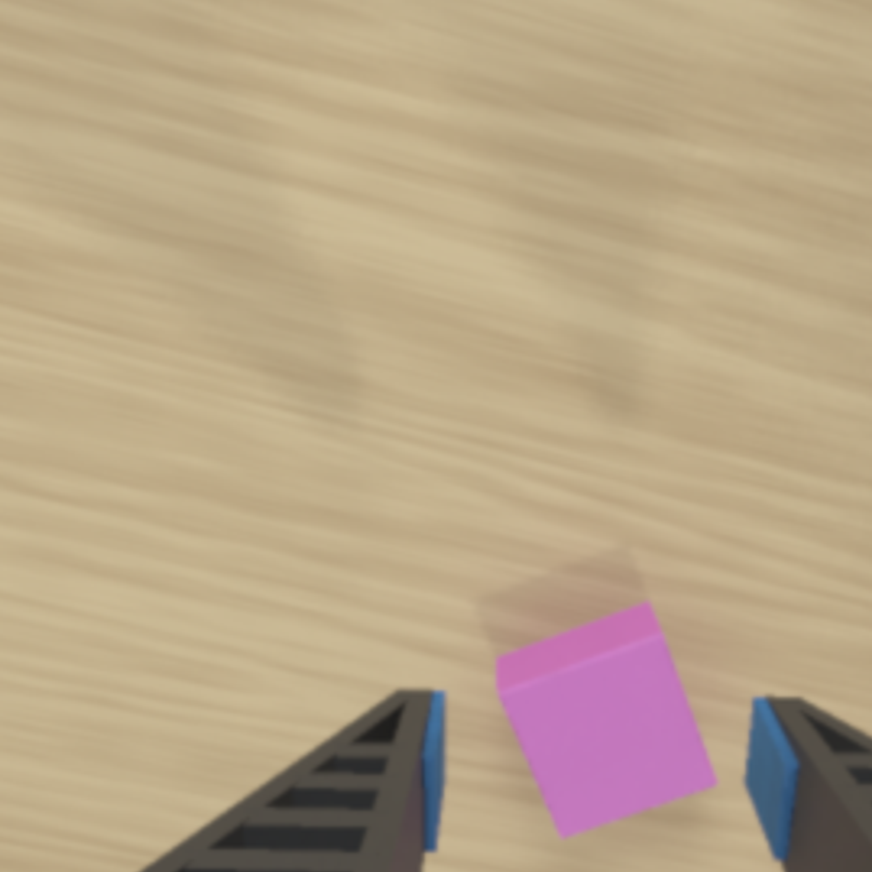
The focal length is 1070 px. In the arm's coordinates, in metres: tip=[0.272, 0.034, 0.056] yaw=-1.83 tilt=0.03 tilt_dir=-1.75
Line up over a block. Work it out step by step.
Block: at (604, 721)
Going straight down, the gripper lands at: (567, 598)
Error right in the picture ≈ 0.005 m
Error up in the picture ≈ -0.014 m
Picture right, in the arm's axes = (cos(yaw), sin(yaw)) = (cos(-1.83), sin(-1.83)) = (-0.256, -0.967)
Picture up, in the arm's axes = (-sin(yaw), cos(yaw)) = (0.967, -0.256)
Move = error right * picture right + error up * picture up = 0.005 * (-0.256, -0.967) + (-0.014) * (0.967, -0.256) = (-0.015, -0.001) m
New position = tip + move = (0.272, 0.034) + (-0.015, -0.001) = (0.257, 0.033) m
Length of the move = sqrt((-0.015)^2 + (-0.001)^2) = 0.015 m
Lined up before the move (within 0.02 m)? 0.015 < 0.02, so yes
